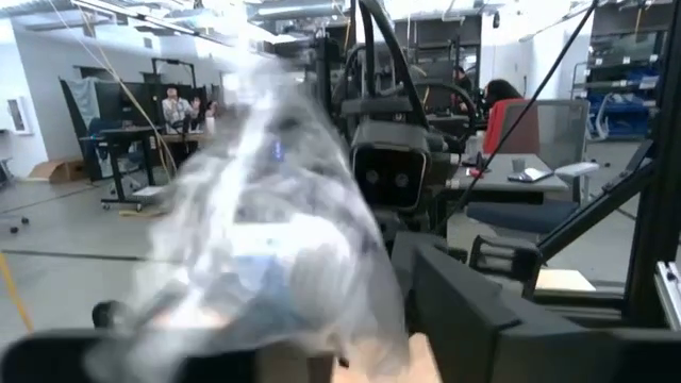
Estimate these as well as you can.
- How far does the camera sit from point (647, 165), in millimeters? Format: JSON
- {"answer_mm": 411}
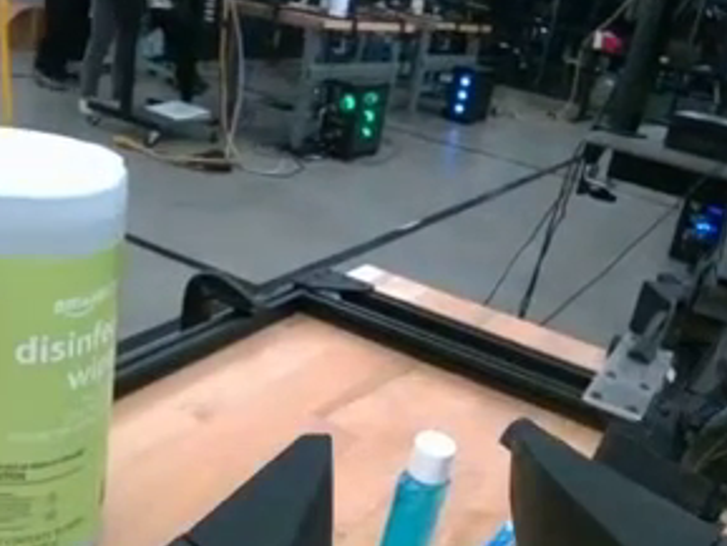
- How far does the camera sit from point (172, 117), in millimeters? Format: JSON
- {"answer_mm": 4732}
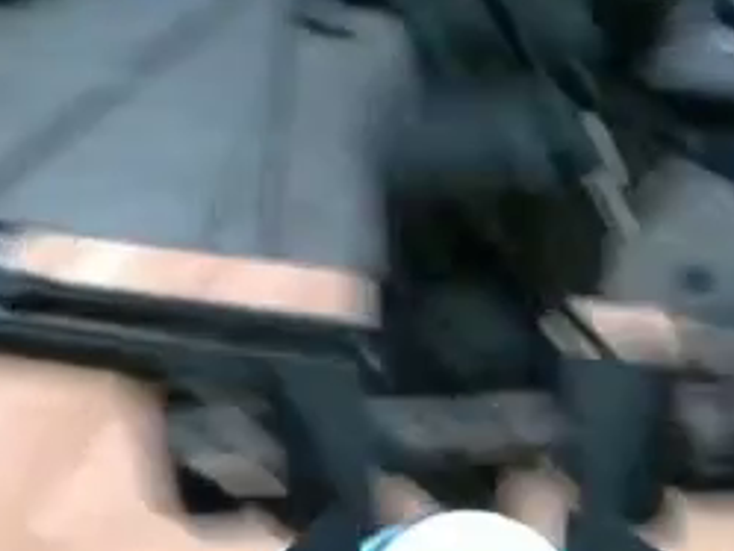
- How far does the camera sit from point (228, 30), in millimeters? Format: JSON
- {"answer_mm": 4366}
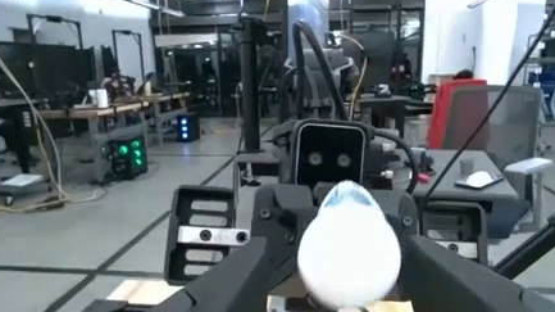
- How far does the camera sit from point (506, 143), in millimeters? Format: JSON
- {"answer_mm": 2185}
